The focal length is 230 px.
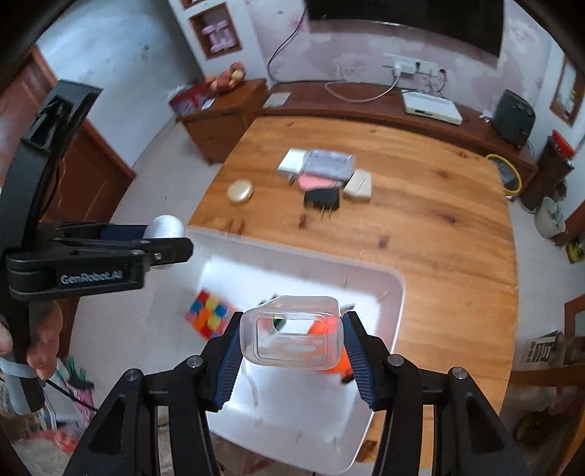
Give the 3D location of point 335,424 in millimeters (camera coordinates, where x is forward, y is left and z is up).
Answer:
(245, -54, -225)

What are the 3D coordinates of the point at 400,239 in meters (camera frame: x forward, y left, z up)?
(0.333, -0.166, 0.031)

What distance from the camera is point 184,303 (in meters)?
0.33

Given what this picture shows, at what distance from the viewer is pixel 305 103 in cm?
102.2

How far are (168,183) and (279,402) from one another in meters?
1.77

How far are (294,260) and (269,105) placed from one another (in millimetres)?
1183

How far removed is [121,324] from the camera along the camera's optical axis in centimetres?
110.1

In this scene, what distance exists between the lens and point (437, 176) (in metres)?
0.37

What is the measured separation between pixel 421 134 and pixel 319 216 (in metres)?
0.99

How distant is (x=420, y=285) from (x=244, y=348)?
292mm

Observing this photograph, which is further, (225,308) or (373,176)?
(373,176)

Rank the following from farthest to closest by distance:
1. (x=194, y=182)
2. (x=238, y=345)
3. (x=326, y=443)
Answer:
(x=194, y=182) → (x=326, y=443) → (x=238, y=345)

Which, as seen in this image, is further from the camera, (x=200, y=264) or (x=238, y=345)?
(x=200, y=264)

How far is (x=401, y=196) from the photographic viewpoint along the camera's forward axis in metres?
0.36

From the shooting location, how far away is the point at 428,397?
0.06 metres

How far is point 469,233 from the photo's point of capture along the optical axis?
313 millimetres

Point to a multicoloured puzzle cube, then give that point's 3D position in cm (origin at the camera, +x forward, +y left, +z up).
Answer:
[210,317], at (28.0, 11.4, -7.8)

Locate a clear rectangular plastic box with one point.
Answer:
(293, 335)

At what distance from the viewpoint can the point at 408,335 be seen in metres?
0.28
